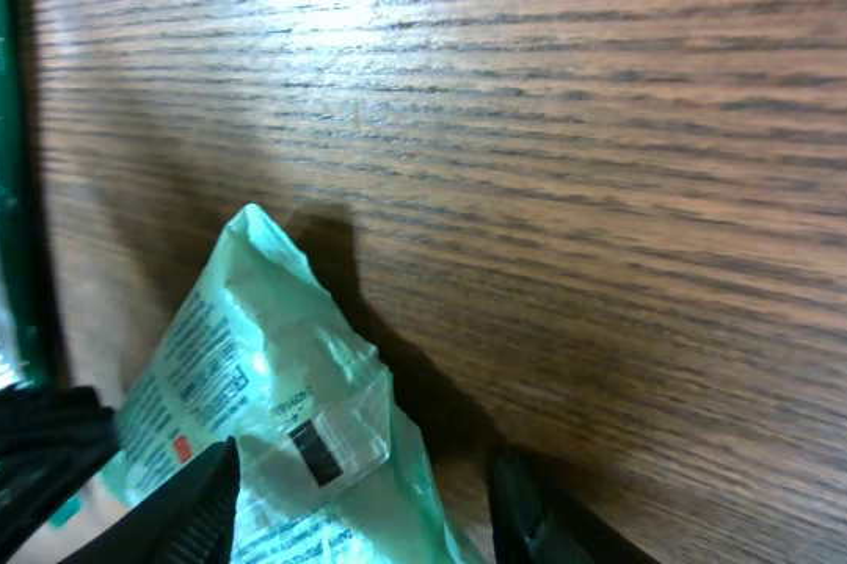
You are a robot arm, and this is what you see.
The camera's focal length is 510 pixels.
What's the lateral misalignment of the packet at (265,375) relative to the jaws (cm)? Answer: 1.7 left
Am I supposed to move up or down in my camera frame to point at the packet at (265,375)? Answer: up
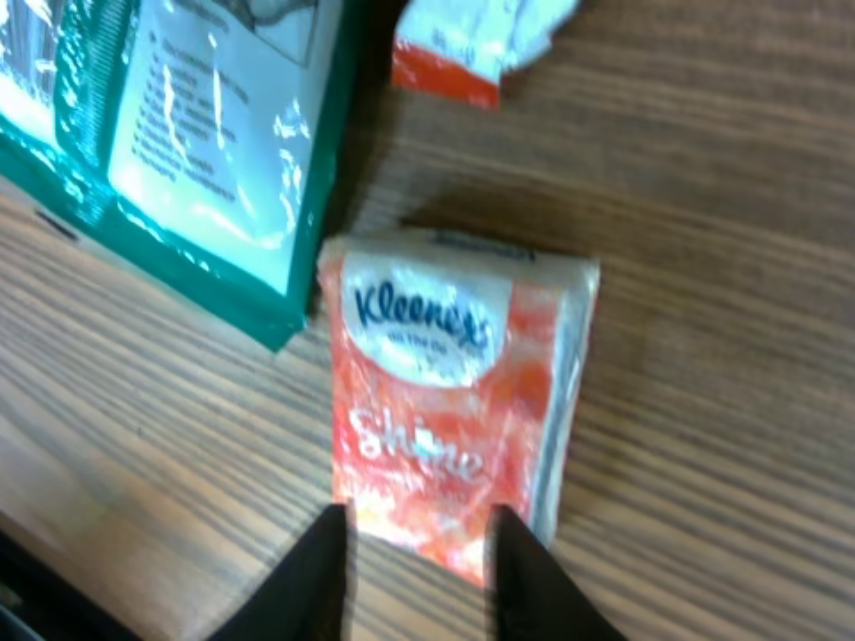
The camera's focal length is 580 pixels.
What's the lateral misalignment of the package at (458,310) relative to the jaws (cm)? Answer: 0.7 right
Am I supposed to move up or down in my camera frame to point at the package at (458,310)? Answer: up
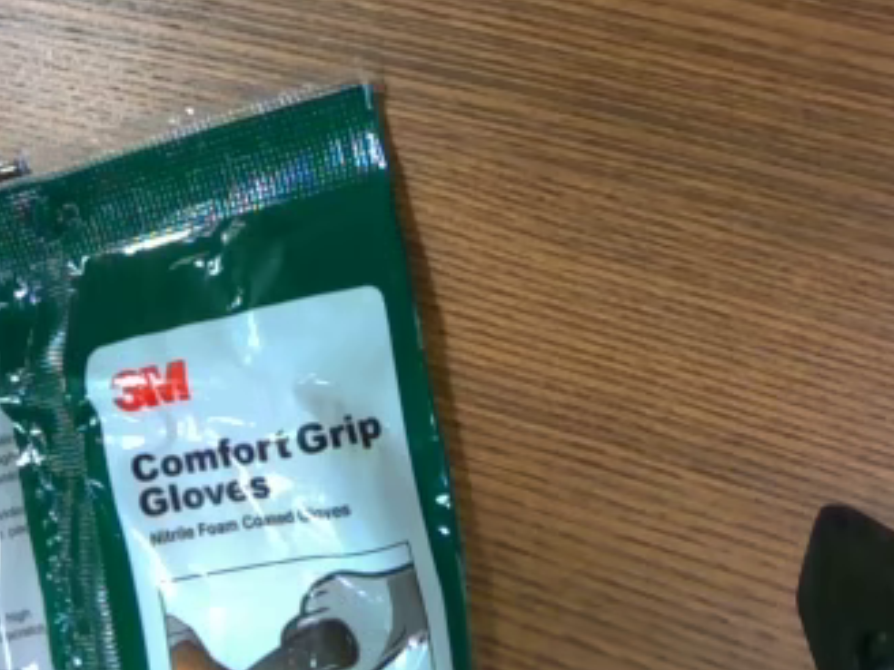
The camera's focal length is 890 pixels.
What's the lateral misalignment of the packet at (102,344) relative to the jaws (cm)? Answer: 5.4 left
